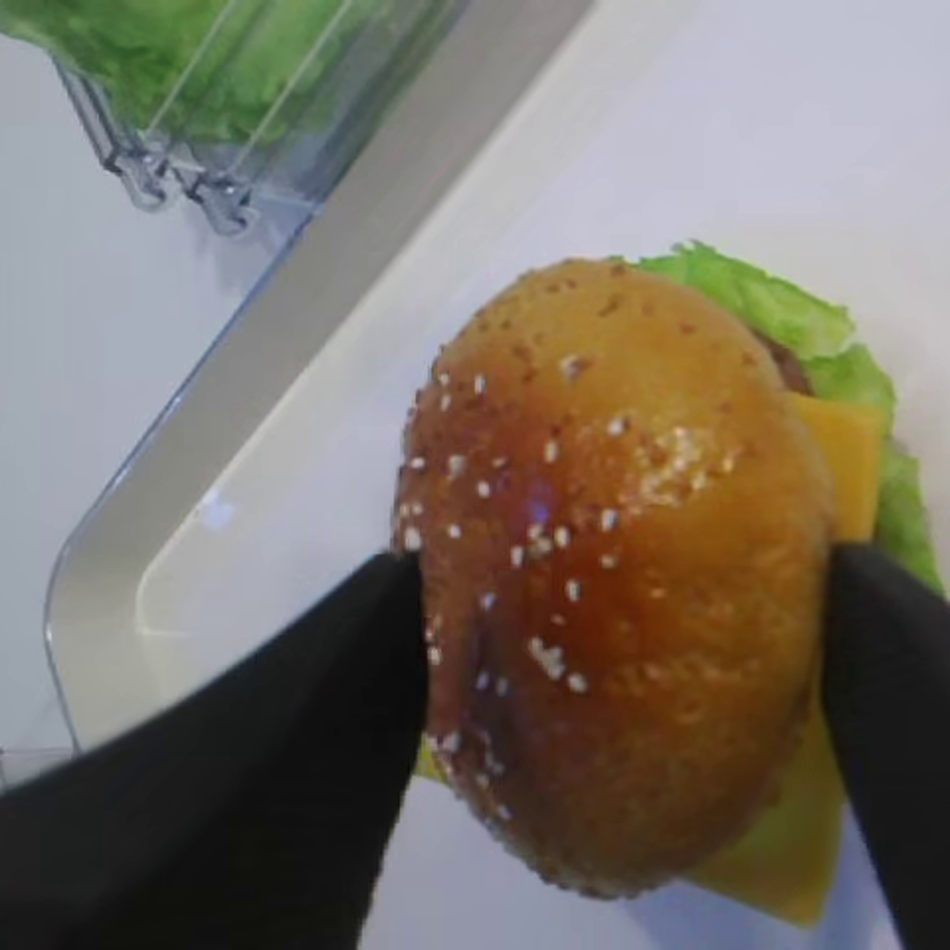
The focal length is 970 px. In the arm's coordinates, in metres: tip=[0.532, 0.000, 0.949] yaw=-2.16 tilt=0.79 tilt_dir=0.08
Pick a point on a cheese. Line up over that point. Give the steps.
Cheese: at (800, 832)
Spot straight below the gripper: (619, 654)
Error right in the picture ~ 0.006 m
Error up in the picture ~ -0.026 m
Picture right, in the arm's axes = (cos(yaw), sin(yaw)) = (cos(-2.16), sin(-2.16)) = (-0.556, -0.831)
Picture up, in the arm's axes = (-sin(yaw), cos(yaw)) = (0.831, -0.556)
Move = error right * picture right + error up * picture up = 0.006 * (-0.556, -0.831) + (-0.026) * (0.831, -0.556) = (-0.025, 0.009) m
New position = tip + move = (0.532, 0.000) + (-0.025, 0.009) = (0.507, 0.009) m
Length of the move = sqrt((-0.025)**2 + 0.009**2) = 0.027 m
Already lined up (within 0.02 m)? 0.027 >= 0.02, so no
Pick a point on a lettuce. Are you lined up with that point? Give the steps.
Lettuce: at (820, 339)
Spot straight below the gripper: (619, 654)
Error right in the picture ~ 0.011 m
Error up in the picture ~ 0.054 m
Picture right, in the arm's axes = (cos(yaw), sin(yaw)) = (cos(-2.16), sin(-2.16)) = (-0.556, -0.831)
Picture up, in the arm's axes = (-sin(yaw), cos(yaw)) = (0.831, -0.556)
Move = error right * picture right + error up * picture up = 0.011 * (-0.556, -0.831) + 0.054 * (0.831, -0.556) = (0.039, -0.039) m
New position = tip + move = (0.532, 0.000) + (0.039, -0.039) = (0.571, -0.039) m
Length of the move = sqrt(0.039**2 + (-0.039)**2) = 0.055 m
Lined up (within 0.02 m)? 0.055 >= 0.02, so no
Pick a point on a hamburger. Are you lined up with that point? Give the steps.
Hamburger: at (616, 574)
Spot straight below the gripper: (619, 654)
Error right in the picture ~ 0.008 m
Error up in the picture ~ 0.009 m
Picture right, in the arm's axes = (cos(yaw), sin(yaw)) = (cos(-2.16), sin(-2.16)) = (-0.556, -0.831)
Picture up, in the arm's axes = (-sin(yaw), cos(yaw)) = (0.831, -0.556)
Move = error right * picture right + error up * picture up = 0.008 * (-0.556, -0.831) + 0.009 * (0.831, -0.556) = (0.003, -0.012) m
New position = tip + move = (0.532, 0.000) + (0.003, -0.012) = (0.535, -0.012) m
Length of the move = sqrt(0.003**2 + (-0.012)**2) = 0.012 m
Lined up (within 0.02 m)? 0.012 < 0.02, so yes
